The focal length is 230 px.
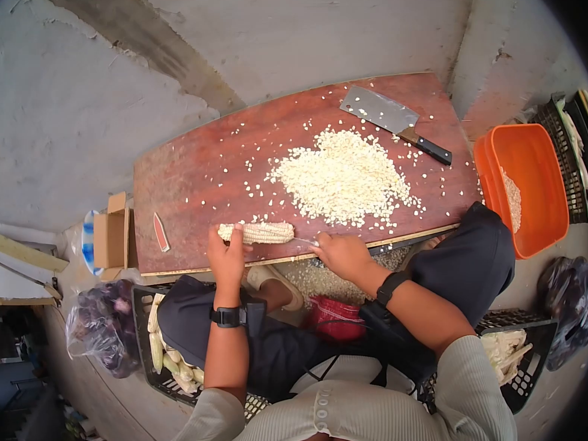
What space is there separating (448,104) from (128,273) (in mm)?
1422

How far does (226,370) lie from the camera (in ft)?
1.06

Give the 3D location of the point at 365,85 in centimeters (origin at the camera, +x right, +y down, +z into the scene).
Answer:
(18.7, -33.3, 48.0)

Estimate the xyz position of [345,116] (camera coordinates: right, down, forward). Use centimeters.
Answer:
(12.5, -24.3, 49.1)

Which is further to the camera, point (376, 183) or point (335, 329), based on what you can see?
point (335, 329)

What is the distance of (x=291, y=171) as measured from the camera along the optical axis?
500mm

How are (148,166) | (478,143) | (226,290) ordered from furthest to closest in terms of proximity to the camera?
(148,166) → (478,143) → (226,290)

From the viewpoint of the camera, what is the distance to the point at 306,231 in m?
0.50

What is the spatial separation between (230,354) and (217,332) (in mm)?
47

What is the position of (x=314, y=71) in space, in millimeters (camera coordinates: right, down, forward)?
(60, -368, 480)

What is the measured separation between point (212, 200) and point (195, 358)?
1.238 ft

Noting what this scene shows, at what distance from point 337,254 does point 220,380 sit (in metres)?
0.31

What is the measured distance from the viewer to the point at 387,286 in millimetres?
352

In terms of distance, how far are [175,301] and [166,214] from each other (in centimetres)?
29.1

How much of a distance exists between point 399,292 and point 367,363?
0.14m

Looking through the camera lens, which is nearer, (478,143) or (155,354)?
(478,143)

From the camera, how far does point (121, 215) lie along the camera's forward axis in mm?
775

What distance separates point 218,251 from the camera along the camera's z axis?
373 mm

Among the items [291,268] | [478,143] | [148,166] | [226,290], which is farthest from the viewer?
[291,268]

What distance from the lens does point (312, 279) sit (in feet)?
2.48

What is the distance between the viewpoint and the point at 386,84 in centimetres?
47.0

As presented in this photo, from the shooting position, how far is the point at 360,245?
1.347 ft

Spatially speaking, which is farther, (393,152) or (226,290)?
(393,152)
